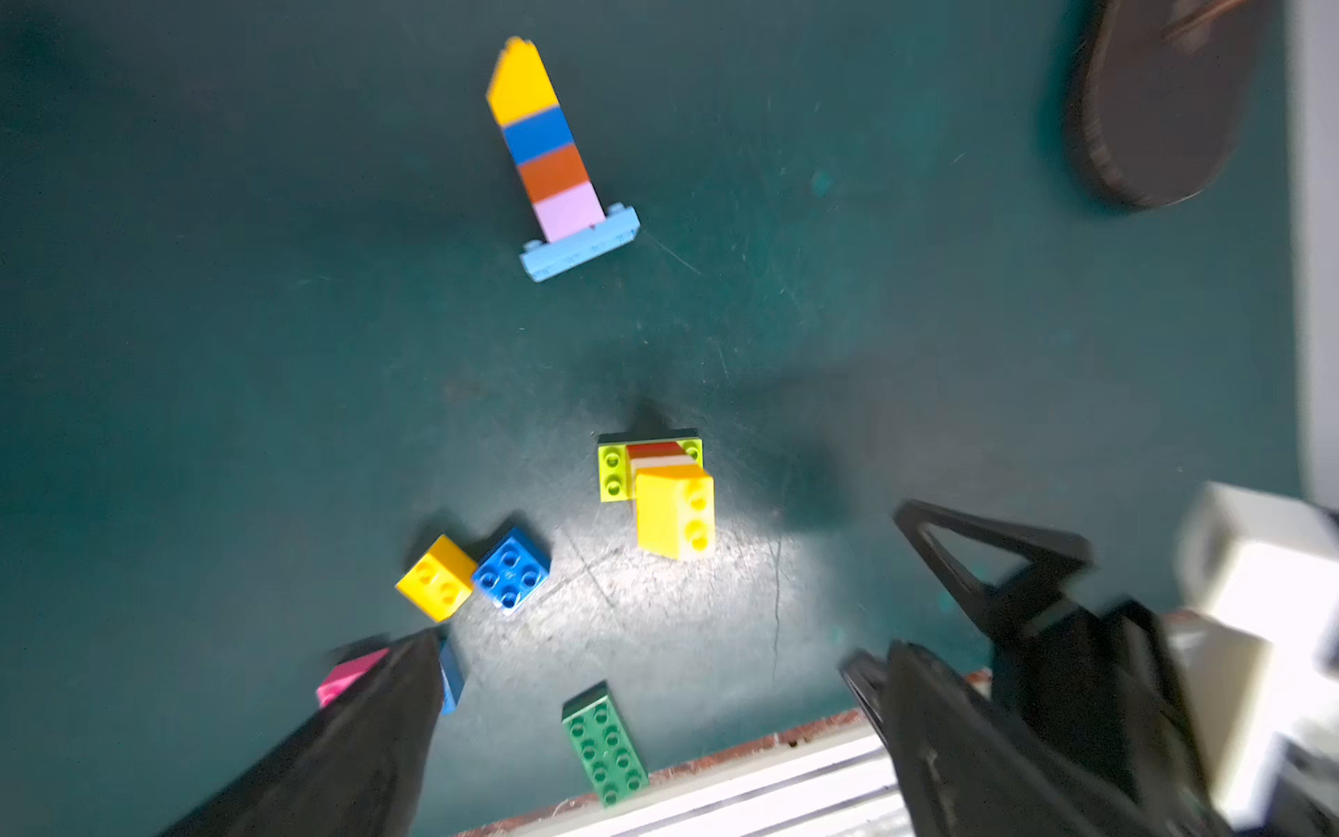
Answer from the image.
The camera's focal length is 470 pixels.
(1) From the middle of the image, which direction, left or right, should a sideways sweep go so that it meets the small yellow lego brick at [434, 585] on its way to the border?
Solution: left
(2) Laying a cloth over one half of the frame, right or left, which half leaves the small yellow lego brick at [434, 585] covered?
Solution: left
